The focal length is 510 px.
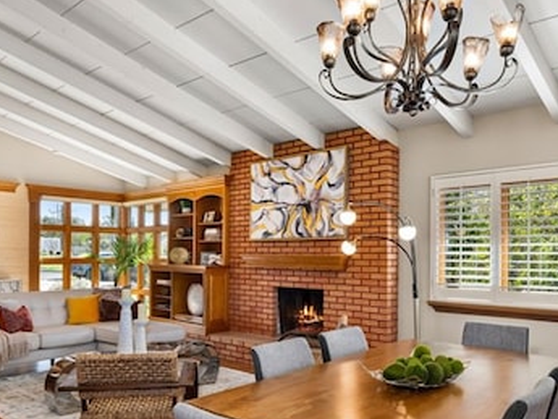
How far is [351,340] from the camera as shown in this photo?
3.01m

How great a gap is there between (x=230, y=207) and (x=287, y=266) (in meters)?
1.31

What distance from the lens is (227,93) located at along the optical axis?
16.2 feet

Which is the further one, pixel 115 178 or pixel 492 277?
pixel 115 178

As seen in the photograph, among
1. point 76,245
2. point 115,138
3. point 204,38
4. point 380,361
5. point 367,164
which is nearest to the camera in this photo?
point 380,361

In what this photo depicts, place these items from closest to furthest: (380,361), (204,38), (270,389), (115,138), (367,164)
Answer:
(270,389) → (380,361) → (204,38) → (367,164) → (115,138)

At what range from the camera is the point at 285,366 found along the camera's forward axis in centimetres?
243

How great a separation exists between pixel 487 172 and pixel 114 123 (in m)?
4.28

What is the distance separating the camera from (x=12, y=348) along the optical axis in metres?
4.75

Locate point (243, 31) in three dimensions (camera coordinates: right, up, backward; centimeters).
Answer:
(-23, 117, -352)

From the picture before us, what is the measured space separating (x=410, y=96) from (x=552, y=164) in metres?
2.49

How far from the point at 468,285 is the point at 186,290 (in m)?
4.04

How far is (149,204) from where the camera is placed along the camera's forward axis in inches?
321

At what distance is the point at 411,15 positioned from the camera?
2186 mm

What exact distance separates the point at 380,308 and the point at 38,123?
4.61m

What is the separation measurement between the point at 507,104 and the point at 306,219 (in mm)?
2184

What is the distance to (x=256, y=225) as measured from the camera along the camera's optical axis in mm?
5939

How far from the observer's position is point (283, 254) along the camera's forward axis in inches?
221

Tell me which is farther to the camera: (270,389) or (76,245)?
(76,245)

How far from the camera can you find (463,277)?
14.6 feet

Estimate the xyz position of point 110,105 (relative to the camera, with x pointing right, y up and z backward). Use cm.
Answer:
(-169, 102, -528)

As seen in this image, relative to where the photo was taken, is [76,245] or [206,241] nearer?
[206,241]

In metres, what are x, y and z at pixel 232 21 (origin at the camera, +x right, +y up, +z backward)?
(-0.30, 1.19, -3.41)
